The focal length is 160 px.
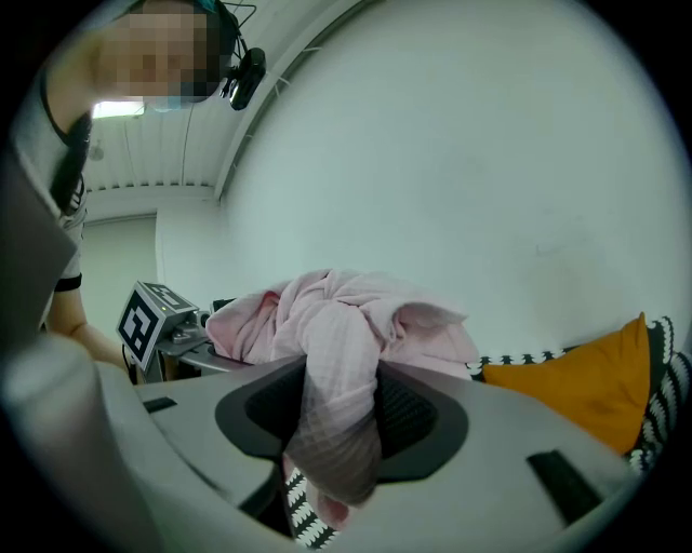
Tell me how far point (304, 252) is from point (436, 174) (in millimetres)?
803

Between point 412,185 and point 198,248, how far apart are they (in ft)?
8.881

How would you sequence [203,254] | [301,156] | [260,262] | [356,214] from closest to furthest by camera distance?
[356,214] → [301,156] → [260,262] → [203,254]

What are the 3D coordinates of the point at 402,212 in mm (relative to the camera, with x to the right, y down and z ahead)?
(210, -234, 586)

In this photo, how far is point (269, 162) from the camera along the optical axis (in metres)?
1.141

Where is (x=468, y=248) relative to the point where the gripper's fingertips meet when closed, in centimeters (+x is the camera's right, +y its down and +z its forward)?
(39.9, -13.2, 35.0)

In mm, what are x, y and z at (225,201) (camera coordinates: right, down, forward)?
(-1902, -1116, 2064)

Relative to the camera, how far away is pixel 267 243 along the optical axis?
1.300 m

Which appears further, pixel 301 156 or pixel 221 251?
pixel 221 251

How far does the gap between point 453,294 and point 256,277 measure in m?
1.661

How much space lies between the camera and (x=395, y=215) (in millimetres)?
606

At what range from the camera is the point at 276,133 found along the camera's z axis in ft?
3.413

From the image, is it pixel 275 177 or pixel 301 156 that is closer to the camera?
pixel 301 156

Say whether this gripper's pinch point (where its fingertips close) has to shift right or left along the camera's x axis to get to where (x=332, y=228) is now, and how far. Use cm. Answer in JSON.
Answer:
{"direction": "left", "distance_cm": 7.3}

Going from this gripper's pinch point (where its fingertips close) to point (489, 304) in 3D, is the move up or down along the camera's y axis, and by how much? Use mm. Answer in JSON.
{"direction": "down", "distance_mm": 48}

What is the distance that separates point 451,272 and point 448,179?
12.58 inches

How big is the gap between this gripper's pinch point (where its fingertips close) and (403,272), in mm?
561

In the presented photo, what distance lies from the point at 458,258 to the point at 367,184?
0.479m

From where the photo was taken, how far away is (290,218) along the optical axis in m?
1.048

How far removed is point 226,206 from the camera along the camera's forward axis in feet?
6.749

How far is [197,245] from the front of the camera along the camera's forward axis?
1834mm

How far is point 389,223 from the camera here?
0.625 m

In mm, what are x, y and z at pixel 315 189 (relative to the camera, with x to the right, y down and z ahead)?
(-187, -477, 861)

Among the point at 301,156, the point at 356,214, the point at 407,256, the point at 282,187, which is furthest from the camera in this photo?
the point at 282,187

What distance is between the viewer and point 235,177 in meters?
1.732

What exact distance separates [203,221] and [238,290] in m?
1.213

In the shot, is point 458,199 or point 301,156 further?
point 301,156
